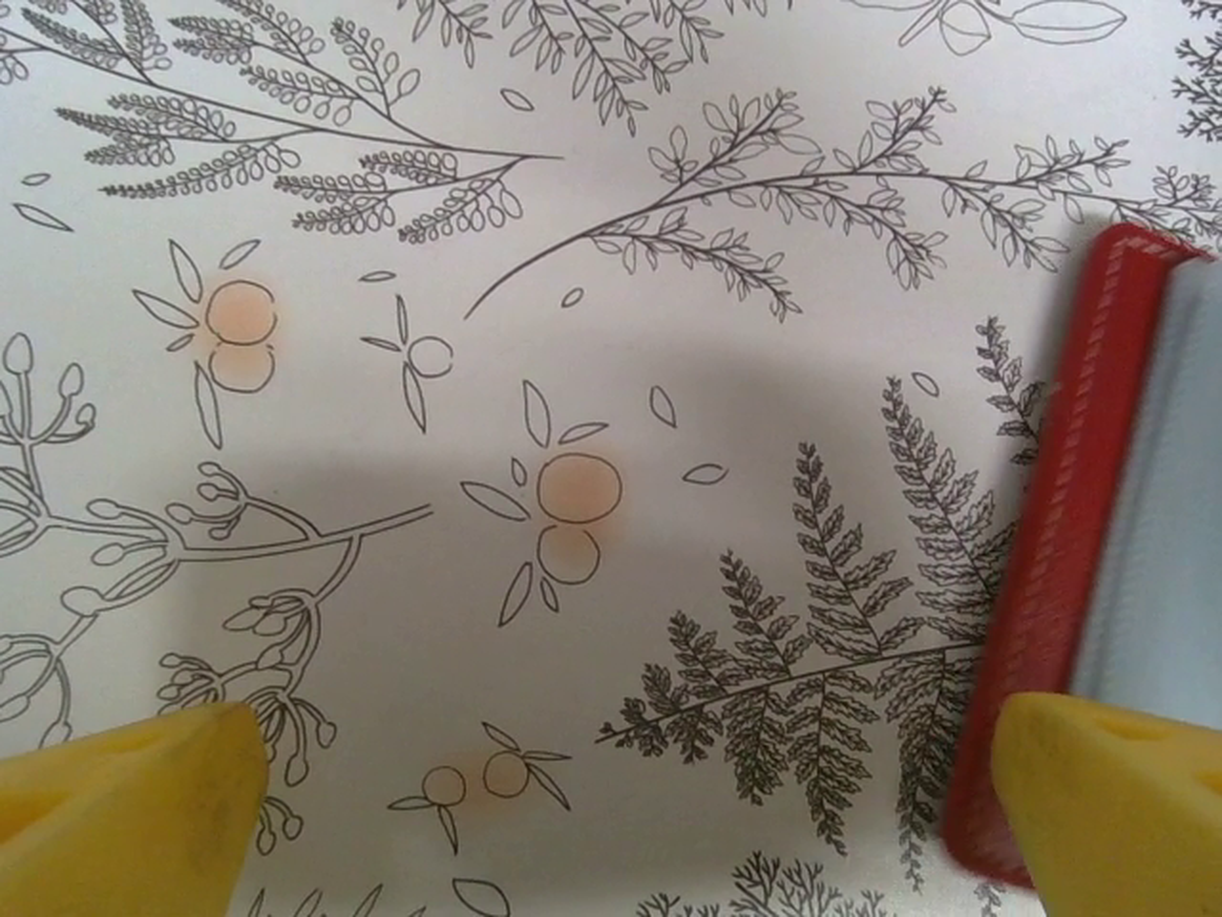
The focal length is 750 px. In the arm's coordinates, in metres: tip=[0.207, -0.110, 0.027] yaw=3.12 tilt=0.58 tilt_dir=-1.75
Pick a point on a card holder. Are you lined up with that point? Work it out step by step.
Card holder: at (1051, 554)
Where the gripper would land: (618, 703)
Gap right in the picture: about 0.068 m
Gap up in the picture: about 0.021 m
Picture right, in the arm's axes = (cos(yaw), sin(yaw)) = (cos(3.12), sin(3.12)) = (-1.000, 0.022)
Picture up, in the arm's axes = (-sin(yaw), cos(yaw)) = (-0.022, -1.000)
Move = gap right * picture right + gap up * picture up = 0.068 * (-1.000, 0.022) + 0.021 * (-0.022, -1.000) = (-0.068, -0.020) m
Goal = tip + move = (0.207, -0.110) + (-0.068, -0.020) = (0.139, -0.130) m
Distance to move = sqrt((-0.068)^2 + (-0.020)^2) = 0.071 m
Lined up (within 0.02 m)? 0.071 >= 0.02, so no
